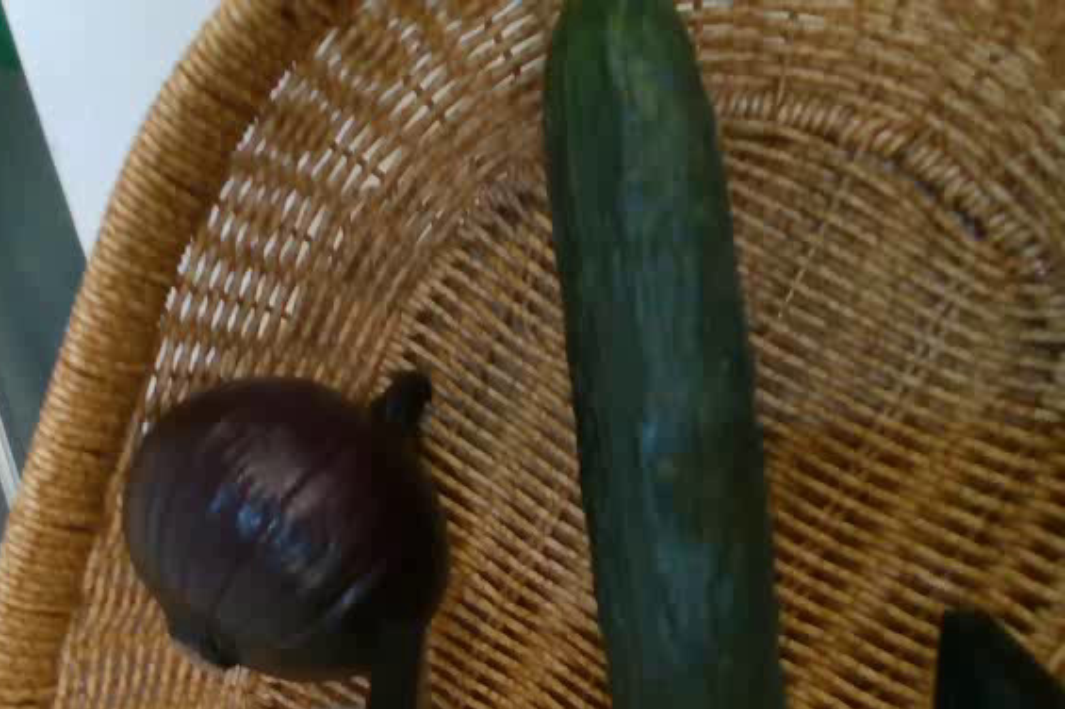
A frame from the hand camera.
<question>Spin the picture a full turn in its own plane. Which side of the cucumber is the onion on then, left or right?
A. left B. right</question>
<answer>A. left</answer>
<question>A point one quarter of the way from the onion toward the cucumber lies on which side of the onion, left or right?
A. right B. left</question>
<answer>A. right</answer>
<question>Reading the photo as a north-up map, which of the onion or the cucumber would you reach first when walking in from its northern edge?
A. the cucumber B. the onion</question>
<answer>A. the cucumber</answer>
